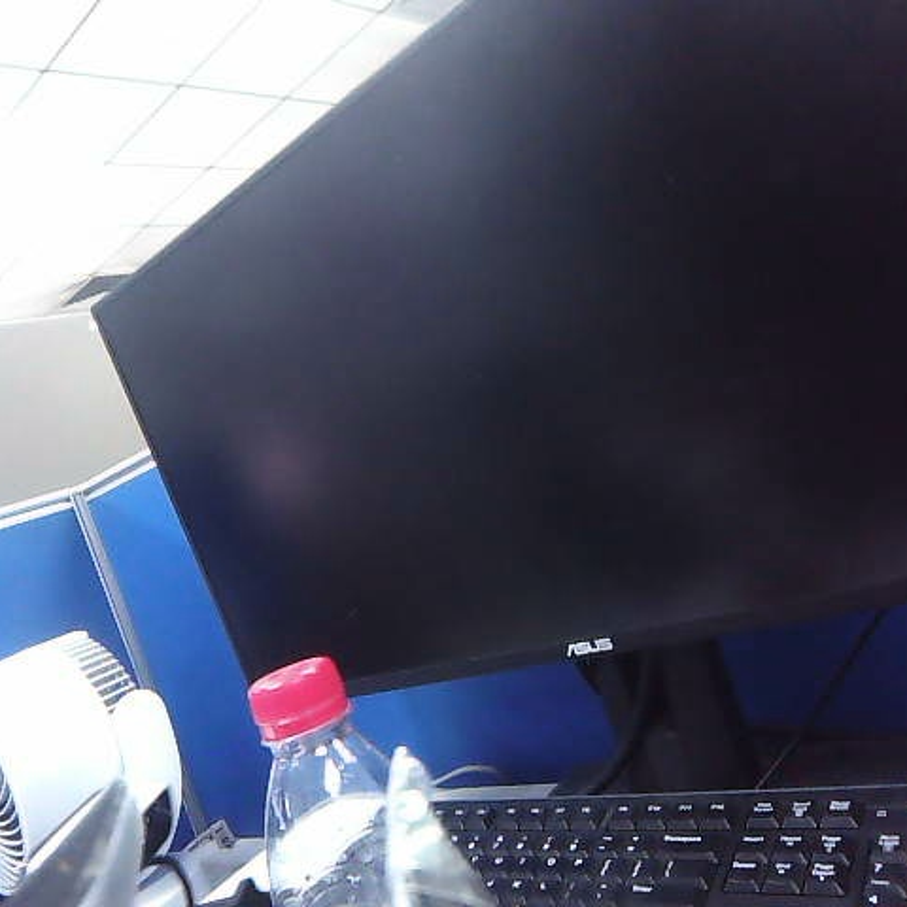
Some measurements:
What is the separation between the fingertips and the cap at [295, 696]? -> 6.7 inches.
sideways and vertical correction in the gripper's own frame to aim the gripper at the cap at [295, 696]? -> Left 0.3 inches, down 4.7 inches.
